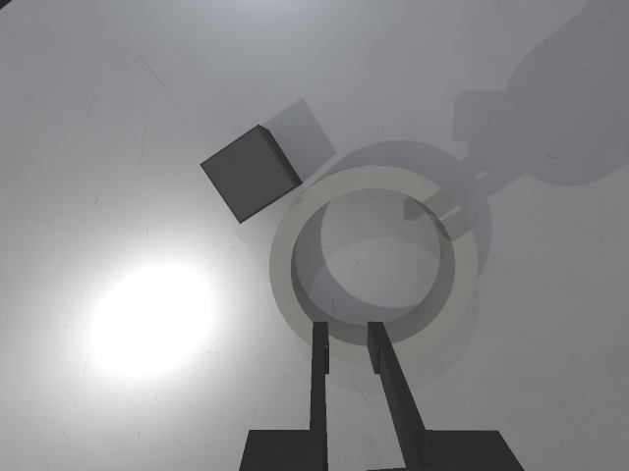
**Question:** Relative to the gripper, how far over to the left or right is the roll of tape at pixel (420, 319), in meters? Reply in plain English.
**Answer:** Something like 0.041 meters to the right.

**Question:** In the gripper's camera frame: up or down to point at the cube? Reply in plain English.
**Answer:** The gripper should go up.

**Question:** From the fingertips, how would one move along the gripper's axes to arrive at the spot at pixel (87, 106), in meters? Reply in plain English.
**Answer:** 0.126 meters to the left, 0.086 meters up and 0.076 meters forward to reach the spot at pixel (87, 106).

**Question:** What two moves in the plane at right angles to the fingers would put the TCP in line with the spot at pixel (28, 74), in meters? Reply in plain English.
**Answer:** 0.154 meters to the left and 0.101 meters up, then it's aligned.

